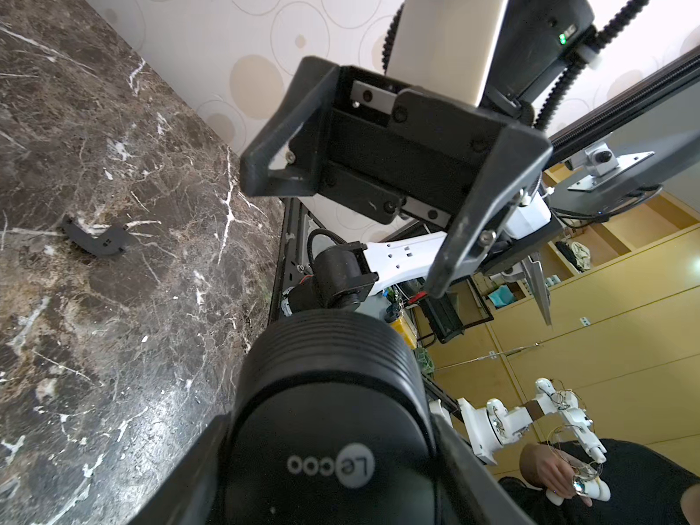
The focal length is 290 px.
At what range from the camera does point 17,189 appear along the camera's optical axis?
227 mm

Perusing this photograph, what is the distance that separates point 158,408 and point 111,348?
0.064 metres

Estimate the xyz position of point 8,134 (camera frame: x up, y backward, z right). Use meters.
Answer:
(0.108, -0.239, -0.307)

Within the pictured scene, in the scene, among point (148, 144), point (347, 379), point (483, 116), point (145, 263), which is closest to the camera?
point (347, 379)

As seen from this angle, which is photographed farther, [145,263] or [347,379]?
[145,263]

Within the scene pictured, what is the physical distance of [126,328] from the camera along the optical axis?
0.836 ft

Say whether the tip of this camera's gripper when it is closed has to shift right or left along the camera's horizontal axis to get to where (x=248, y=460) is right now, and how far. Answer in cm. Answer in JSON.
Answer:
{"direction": "left", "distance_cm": 1.8}

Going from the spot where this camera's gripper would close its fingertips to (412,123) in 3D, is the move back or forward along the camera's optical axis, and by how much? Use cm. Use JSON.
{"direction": "forward", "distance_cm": 5.1}

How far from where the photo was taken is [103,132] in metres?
0.323

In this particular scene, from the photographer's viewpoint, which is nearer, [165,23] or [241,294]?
[241,294]

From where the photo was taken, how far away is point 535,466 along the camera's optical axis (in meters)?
0.785

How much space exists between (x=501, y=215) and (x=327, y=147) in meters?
0.098

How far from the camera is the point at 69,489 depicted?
0.182 m

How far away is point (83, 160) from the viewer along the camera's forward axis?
0.945 ft

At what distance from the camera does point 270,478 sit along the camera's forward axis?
7.0cm

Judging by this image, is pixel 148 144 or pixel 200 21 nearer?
pixel 148 144

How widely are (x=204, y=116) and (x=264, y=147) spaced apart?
1.895 feet

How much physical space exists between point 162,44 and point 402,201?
580mm

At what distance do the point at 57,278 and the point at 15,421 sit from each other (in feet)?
0.334

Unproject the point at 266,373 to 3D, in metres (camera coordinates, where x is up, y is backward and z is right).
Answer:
(-0.027, -0.076, -0.022)

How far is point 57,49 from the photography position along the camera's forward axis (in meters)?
0.320

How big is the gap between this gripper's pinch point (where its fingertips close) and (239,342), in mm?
301

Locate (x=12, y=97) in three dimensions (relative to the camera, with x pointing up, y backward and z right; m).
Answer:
(0.148, -0.255, -0.323)

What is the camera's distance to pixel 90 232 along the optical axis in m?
0.264

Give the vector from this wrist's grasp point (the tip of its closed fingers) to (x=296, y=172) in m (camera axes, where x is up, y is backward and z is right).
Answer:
(0.097, -0.064, -0.022)

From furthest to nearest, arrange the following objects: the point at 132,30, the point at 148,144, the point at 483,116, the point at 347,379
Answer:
the point at 132,30
the point at 148,144
the point at 483,116
the point at 347,379

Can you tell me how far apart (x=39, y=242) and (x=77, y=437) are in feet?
0.497
